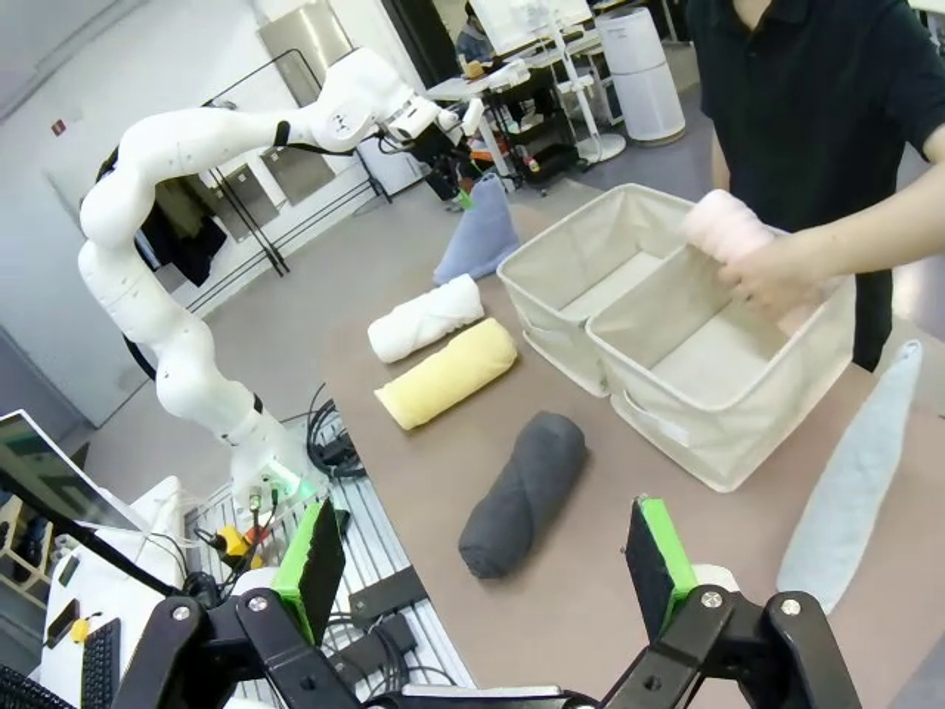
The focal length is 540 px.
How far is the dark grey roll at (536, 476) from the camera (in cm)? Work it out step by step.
Actual span ≈ 20.8 cm
Edges: (477, 575), (570, 421)
Apparent span = sqrt((570 - 477)^2 + (575 - 421)^2) = 180 px
Distance from the camera = focal length * actual span / apparent span = 540 * 20.8 / 180 = 62.4 cm
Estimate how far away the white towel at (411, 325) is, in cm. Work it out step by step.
Actual span ≈ 20.9 cm
Edges: (372, 346), (477, 292)
Apparent span = sqrt((477 - 372)^2 + (346 - 292)^2) = 118 px
Distance from the camera = focal length * actual span / apparent span = 540 * 20.9 / 118 = 95.6 cm
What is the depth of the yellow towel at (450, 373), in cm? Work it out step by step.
Actual span ≈ 21.2 cm
Edges: (391, 413), (509, 335)
Apparent span = sqrt((509 - 391)^2 + (413 - 335)^2) = 141 px
Distance from the camera = focal length * actual span / apparent span = 540 * 21.2 / 141 = 81.2 cm
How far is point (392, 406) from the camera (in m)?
0.79
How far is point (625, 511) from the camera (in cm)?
58.6
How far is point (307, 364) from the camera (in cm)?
280.1
